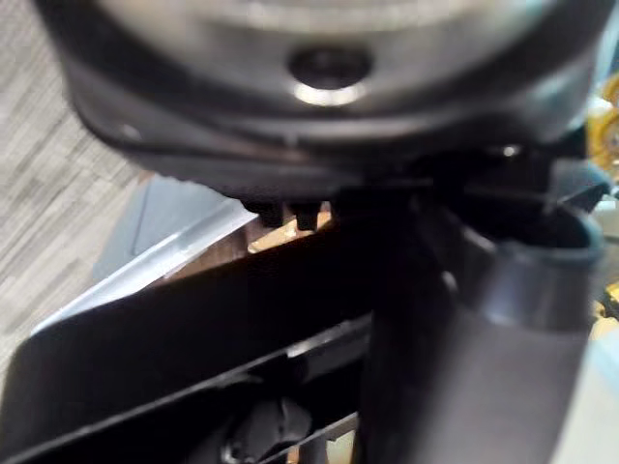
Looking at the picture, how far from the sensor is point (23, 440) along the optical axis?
5.5cm

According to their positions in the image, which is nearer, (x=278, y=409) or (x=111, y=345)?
(x=111, y=345)

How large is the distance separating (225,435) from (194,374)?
0.124ft

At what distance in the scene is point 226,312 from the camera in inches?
2.84

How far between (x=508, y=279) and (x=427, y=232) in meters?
0.014

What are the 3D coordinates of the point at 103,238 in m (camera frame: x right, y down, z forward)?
(-0.763, -0.039, 1.004)

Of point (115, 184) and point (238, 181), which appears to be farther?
point (115, 184)

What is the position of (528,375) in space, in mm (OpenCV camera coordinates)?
(33, 20, 46)

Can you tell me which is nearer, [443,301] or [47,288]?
[443,301]

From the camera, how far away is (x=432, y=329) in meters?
0.048

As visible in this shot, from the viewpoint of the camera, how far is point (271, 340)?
2.70 inches

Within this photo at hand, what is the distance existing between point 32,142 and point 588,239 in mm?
1050

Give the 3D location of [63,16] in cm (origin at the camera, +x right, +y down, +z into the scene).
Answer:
(-3.7, -3.3, 3.9)

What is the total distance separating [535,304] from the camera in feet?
0.136

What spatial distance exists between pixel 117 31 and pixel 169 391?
0.066 metres

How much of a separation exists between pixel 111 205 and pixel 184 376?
3.505ft

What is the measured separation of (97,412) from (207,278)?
35 millimetres

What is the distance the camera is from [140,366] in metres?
0.065

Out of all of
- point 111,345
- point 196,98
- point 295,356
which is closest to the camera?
point 196,98

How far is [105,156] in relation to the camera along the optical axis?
0.783 metres

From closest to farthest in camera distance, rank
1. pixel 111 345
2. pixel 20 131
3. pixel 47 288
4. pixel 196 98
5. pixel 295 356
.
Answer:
pixel 196 98 < pixel 111 345 < pixel 295 356 < pixel 20 131 < pixel 47 288

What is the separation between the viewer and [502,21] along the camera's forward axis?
3.8 centimetres

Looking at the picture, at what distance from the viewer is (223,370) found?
6.5 centimetres
